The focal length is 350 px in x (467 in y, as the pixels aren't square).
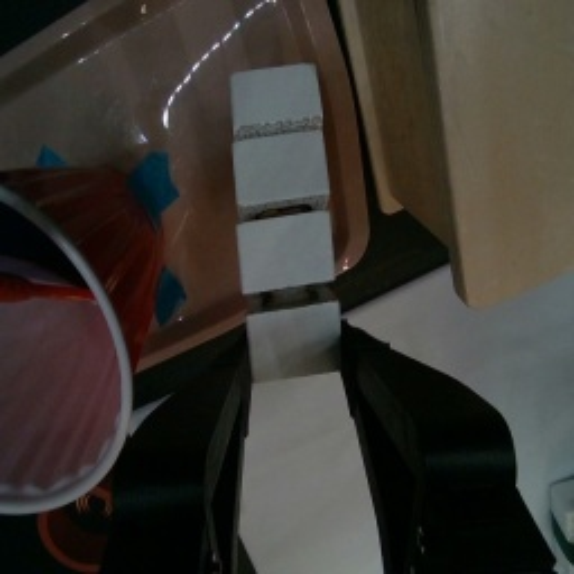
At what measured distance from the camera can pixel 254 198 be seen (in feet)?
0.435

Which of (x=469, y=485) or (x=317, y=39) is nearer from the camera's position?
(x=469, y=485)

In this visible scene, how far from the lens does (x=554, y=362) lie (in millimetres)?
244

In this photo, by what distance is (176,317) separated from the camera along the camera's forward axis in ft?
0.750

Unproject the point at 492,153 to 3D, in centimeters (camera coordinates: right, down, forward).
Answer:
(6.4, -3.2, 10.9)

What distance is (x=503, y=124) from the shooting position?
106mm

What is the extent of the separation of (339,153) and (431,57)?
104 millimetres

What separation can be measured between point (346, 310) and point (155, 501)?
0.179 m

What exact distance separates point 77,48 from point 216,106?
7.3cm

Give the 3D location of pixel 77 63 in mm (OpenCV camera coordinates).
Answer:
(-112, -91, 185)

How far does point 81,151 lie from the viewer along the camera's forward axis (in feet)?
0.652

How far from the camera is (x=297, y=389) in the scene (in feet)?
0.821

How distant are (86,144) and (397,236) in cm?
18.9

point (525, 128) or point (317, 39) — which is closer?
point (525, 128)

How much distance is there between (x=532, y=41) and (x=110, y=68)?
0.190 meters

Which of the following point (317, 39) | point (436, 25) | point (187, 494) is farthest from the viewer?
point (317, 39)

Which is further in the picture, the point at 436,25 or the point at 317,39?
the point at 317,39

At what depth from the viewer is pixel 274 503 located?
0.934 ft

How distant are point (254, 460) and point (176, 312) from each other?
4.24 inches

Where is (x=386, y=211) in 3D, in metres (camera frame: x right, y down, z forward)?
(0.060, -0.036, 0.213)

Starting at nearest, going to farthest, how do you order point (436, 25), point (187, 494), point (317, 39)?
point (187, 494) → point (436, 25) → point (317, 39)

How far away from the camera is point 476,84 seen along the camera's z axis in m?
0.102

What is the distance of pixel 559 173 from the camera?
0.113 metres
